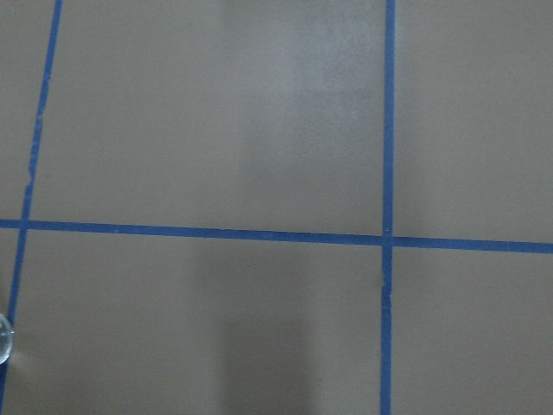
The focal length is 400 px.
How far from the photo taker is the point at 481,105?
41.2 centimetres

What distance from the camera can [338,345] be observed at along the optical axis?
0.396 m

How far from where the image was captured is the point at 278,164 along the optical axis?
42.9 cm

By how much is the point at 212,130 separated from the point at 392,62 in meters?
0.209

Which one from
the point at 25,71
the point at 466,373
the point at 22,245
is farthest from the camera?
the point at 25,71

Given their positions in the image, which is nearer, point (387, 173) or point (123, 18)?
point (387, 173)

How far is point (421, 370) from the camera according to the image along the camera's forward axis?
15.13 inches

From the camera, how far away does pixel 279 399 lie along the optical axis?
0.396 metres

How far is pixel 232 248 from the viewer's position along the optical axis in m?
0.423

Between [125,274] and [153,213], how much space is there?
72 millimetres

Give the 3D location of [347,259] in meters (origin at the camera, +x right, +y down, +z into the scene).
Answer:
(0.071, 0.055, 0.407)

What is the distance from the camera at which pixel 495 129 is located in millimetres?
407

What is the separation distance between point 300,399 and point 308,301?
0.313 feet

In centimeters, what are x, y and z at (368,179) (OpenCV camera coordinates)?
(9.5, -2.8, 41.5)

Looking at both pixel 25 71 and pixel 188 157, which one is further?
pixel 25 71

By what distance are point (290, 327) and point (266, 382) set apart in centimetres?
5.9

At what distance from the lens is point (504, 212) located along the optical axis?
0.395m

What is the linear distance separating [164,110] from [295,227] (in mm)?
201

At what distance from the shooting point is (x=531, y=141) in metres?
0.401

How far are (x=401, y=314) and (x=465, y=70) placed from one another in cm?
26.1

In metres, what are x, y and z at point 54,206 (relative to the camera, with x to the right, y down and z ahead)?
(-0.253, 0.000, 0.454)

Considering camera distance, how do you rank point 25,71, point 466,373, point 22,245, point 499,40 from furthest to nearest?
1. point 25,71
2. point 22,245
3. point 499,40
4. point 466,373

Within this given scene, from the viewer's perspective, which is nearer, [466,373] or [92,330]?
[466,373]
